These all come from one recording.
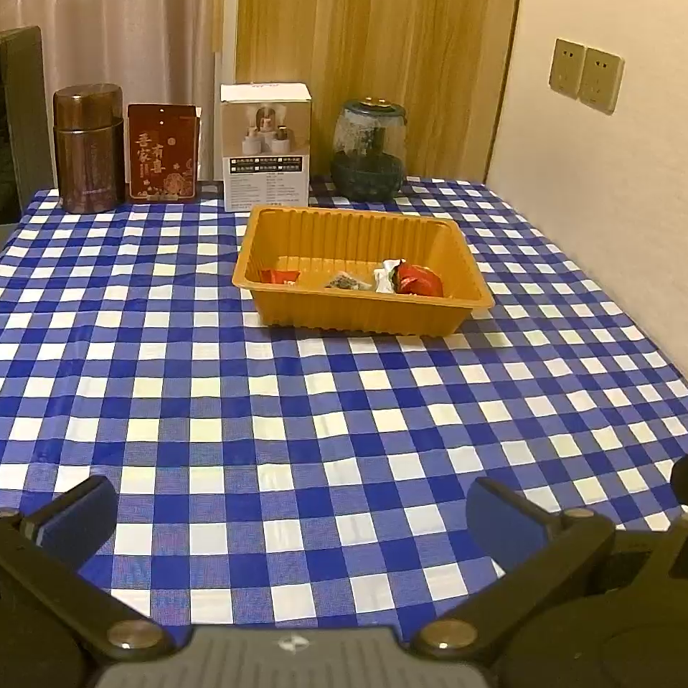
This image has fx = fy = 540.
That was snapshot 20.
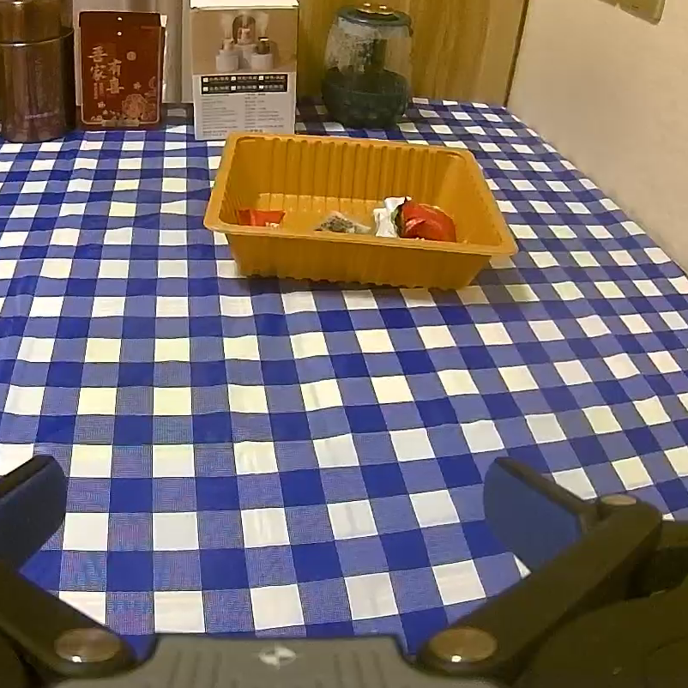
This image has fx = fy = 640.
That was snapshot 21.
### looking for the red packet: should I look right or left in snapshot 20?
left

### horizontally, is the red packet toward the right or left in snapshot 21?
left

